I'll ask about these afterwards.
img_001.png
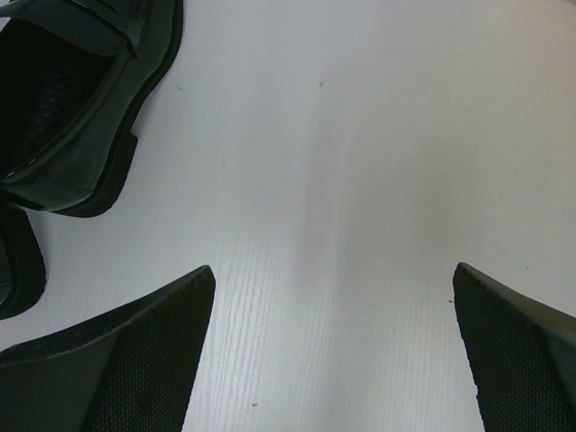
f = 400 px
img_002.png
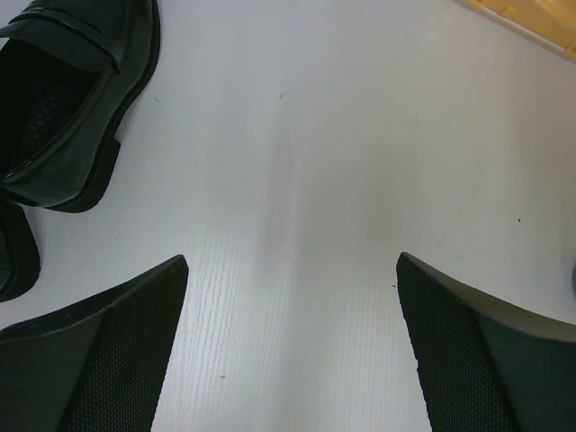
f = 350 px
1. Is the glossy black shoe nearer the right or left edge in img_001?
left
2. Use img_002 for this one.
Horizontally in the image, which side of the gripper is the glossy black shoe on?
left
